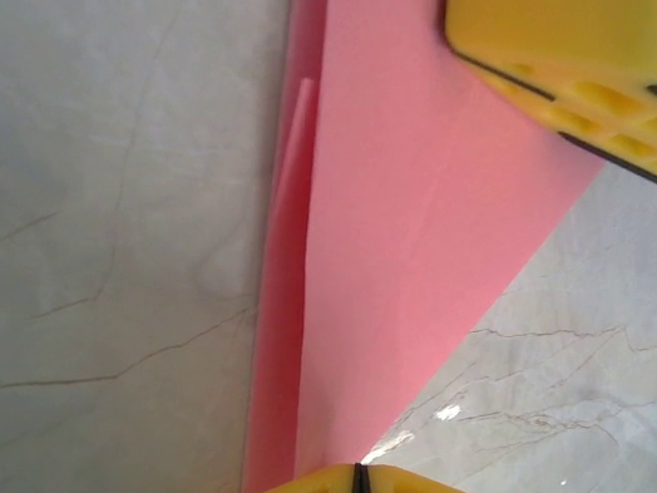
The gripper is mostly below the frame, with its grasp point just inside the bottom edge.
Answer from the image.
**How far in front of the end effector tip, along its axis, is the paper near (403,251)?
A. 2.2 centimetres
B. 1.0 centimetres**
A

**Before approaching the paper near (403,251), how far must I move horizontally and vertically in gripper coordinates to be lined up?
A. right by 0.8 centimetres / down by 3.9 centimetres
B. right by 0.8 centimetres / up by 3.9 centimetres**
B

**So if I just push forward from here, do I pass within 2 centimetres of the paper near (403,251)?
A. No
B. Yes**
A

